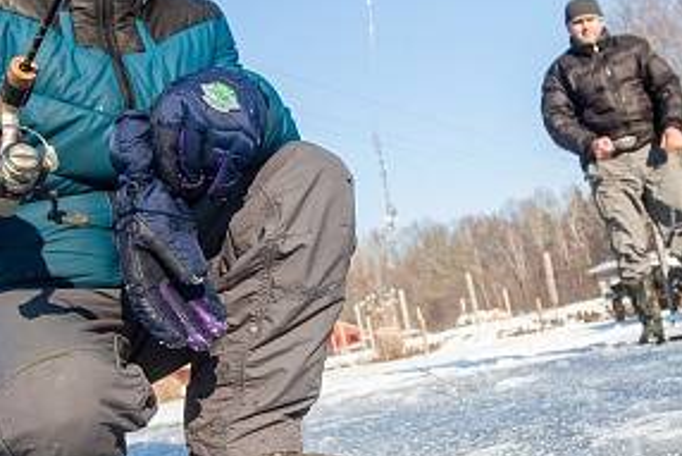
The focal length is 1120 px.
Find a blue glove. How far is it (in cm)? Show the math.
Position in the image: (160, 247)
Edge pixels: (122, 113), (194, 352)
Size in the image = sqrt((194 - 122)^2 + (352 - 113)^2) = 250 px
Real size ≈ 33.1 cm
Depth = focal length * real size / size in the image = 1120 * 33.1 / 250 = 148.3 cm
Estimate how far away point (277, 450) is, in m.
1.604
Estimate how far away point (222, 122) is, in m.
1.497
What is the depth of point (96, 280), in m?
1.614
